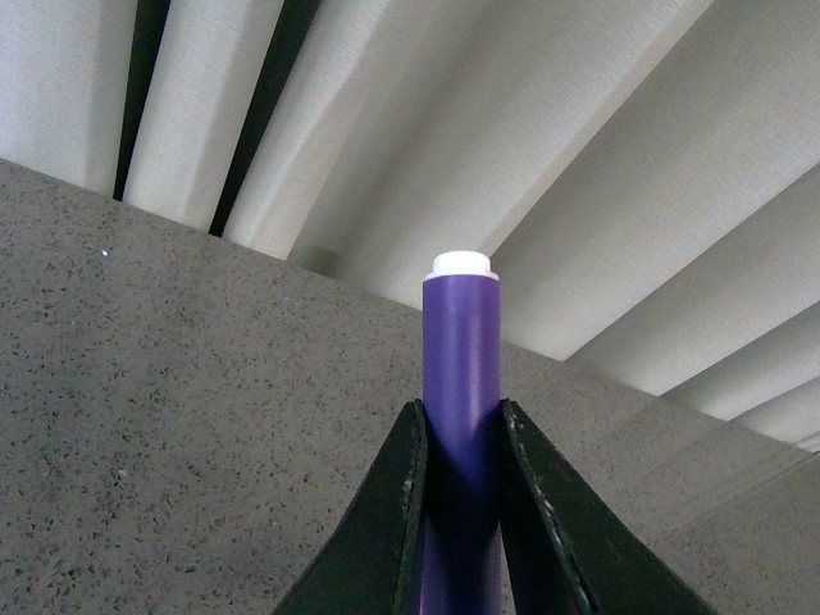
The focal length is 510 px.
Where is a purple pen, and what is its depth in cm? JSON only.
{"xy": [463, 291], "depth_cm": 9.5}
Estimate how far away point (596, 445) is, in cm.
39.7
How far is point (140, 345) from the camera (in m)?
0.246
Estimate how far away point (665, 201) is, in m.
0.342
